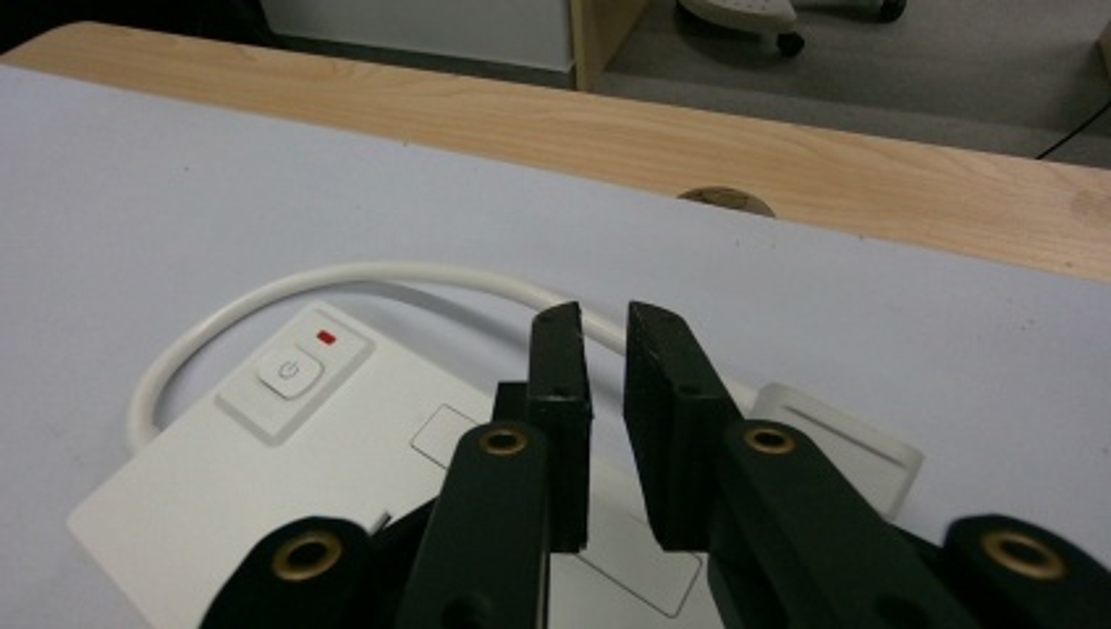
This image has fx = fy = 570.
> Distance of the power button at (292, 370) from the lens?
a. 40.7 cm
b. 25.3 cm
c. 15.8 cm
c. 15.8 cm
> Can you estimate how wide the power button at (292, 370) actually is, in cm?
1.2 cm
